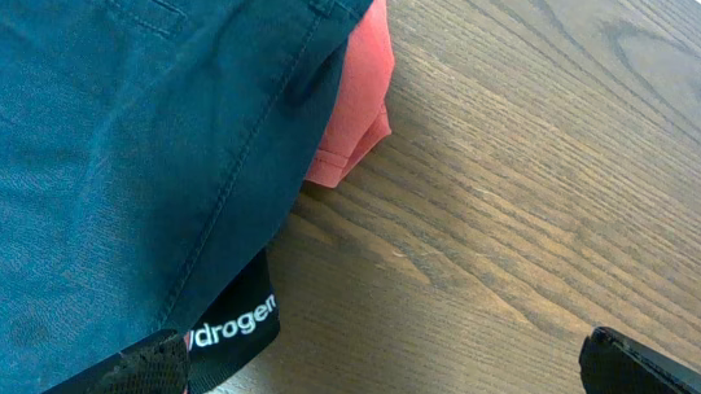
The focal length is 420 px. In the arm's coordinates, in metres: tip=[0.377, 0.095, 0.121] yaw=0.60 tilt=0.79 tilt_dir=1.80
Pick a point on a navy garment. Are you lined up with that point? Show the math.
Navy garment: pixel (154, 74)
Where the gripper would land, going straight down: (297, 332)
Error right in the picture ≈ -0.074 m
Error up in the picture ≈ 0.106 m
Picture right, in the arm's axes = (cos(yaw), sin(yaw)) = (cos(0.60), sin(0.60)) = (0.825, 0.565)
Picture up, in the arm's axes = (-sin(yaw), cos(yaw)) = (-0.565, 0.825)
Move = error right × picture right + error up × picture up = -0.074 × (0.825, 0.565) + 0.106 × (-0.565, 0.825) = (-0.121, 0.046) m
New position = tip + move = (0.377, 0.095) + (-0.121, 0.046) = (0.256, 0.141) m
Length of the move = √((-0.121)² + 0.046²) = 0.129 m
Lined up (within 0.02 m)? 0.129 ≥ 0.02, so no
